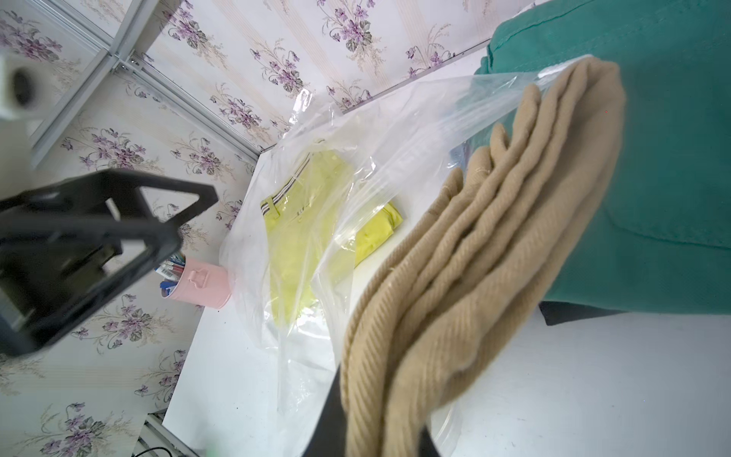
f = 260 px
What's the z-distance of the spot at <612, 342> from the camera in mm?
~228 mm

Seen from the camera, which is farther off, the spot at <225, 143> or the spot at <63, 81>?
The spot at <225, 143>

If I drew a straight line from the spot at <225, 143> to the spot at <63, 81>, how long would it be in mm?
~341 mm

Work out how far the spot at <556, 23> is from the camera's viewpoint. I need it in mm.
~248 mm

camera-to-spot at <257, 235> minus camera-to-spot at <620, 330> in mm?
~426 mm

